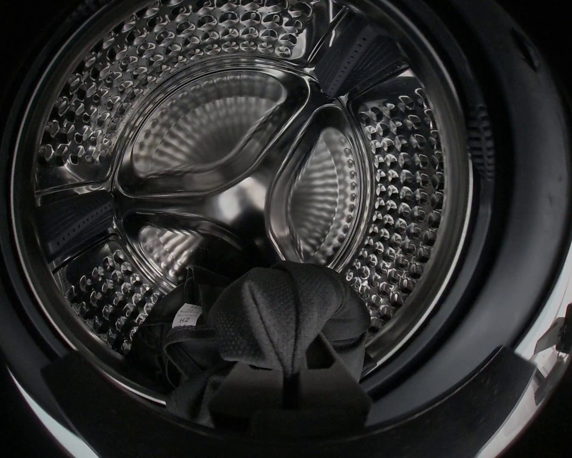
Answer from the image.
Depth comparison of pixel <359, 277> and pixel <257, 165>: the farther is pixel <359, 277>.
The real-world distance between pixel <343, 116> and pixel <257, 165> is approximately 19.4 cm.
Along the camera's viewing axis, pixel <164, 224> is 22.3 cm out.
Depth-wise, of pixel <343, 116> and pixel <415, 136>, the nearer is pixel <415, 136>.
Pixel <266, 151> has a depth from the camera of 21.3 cm.
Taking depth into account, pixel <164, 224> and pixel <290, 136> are 25.4 cm apart.
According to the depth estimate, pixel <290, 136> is 22.1 cm from the camera.
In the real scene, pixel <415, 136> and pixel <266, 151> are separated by 22.5 cm, point to point.
